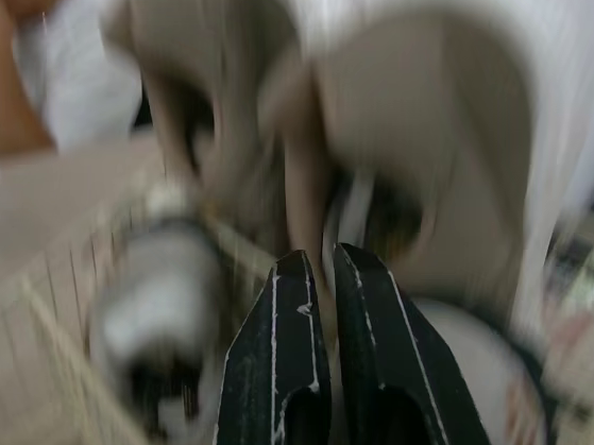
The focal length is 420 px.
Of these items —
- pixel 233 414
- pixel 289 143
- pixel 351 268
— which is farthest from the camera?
pixel 289 143

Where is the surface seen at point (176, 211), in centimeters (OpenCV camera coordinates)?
(-5.4, -0.5, 18.6)

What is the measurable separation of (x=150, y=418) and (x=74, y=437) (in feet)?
0.553

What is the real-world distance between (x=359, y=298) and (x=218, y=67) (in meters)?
0.126

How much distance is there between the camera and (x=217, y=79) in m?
0.165

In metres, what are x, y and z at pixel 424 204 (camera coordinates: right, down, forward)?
(0.035, -0.005, 0.116)

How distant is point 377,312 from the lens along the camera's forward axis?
0.069 meters

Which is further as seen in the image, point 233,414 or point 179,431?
point 179,431

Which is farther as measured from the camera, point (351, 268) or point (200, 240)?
point (200, 240)

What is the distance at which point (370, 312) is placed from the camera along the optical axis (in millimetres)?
69

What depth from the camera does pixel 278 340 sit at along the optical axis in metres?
0.065

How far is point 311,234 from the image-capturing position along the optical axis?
0.149 meters

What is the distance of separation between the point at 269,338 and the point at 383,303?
0.81 inches

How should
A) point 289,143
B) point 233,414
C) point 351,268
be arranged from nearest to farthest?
point 233,414 → point 351,268 → point 289,143

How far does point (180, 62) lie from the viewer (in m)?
0.162

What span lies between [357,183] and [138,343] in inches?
3.63

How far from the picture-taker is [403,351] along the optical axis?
64 mm

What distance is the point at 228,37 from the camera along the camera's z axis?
16.5 centimetres

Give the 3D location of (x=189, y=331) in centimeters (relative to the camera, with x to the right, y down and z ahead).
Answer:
(-3.8, 3.9, 14.6)

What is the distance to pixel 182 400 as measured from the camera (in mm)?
156

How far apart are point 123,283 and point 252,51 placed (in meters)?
0.107

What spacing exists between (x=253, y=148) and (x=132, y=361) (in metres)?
0.094

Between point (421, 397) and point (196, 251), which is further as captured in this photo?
point (196, 251)
